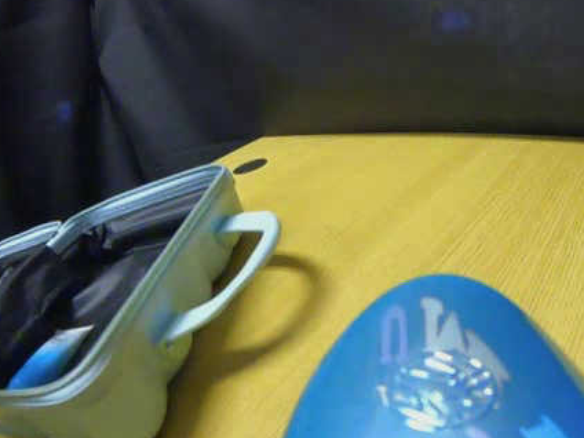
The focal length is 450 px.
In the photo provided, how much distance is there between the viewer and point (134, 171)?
1.116 m

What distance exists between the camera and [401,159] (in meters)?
0.514

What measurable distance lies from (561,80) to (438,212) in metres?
0.233

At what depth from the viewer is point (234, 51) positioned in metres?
0.730

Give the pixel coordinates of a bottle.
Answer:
(448,426)

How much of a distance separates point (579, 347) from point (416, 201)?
9.52 inches

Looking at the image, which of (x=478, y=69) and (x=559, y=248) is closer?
(x=559, y=248)

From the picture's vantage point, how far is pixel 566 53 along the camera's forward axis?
375mm

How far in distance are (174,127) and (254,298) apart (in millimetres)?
744

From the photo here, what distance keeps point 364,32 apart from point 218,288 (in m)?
0.411

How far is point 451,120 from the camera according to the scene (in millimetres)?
526

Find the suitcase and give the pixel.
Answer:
(103,398)

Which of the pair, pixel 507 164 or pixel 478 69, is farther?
pixel 478 69

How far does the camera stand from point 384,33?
0.519 meters

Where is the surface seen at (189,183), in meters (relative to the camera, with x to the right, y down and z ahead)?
(-0.111, -0.041, 0.457)

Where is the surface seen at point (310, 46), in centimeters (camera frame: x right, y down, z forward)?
(0.7, -28.6, 61.3)

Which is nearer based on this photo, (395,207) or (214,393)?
(214,393)

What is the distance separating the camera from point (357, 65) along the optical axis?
0.577 meters

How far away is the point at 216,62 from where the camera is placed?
778 millimetres
